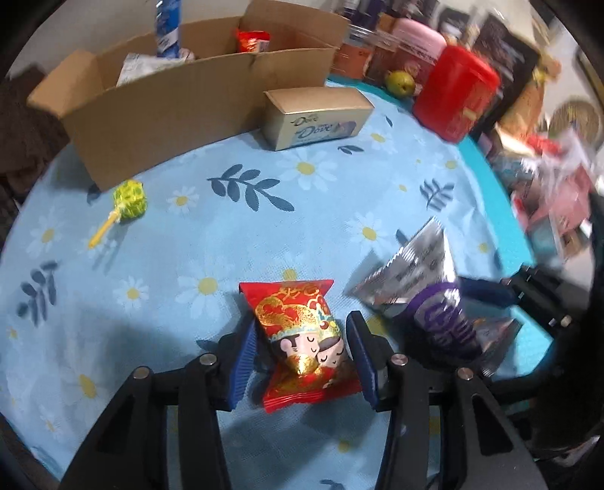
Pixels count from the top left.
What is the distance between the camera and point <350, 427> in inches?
Judging by eye, point <350, 427> is 4.0 in from the camera.
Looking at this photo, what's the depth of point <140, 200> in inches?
The depth of point <140, 200> is 5.0 in.
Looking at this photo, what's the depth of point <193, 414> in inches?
The estimated depth of point <193, 414> from the camera is 1.9 in.
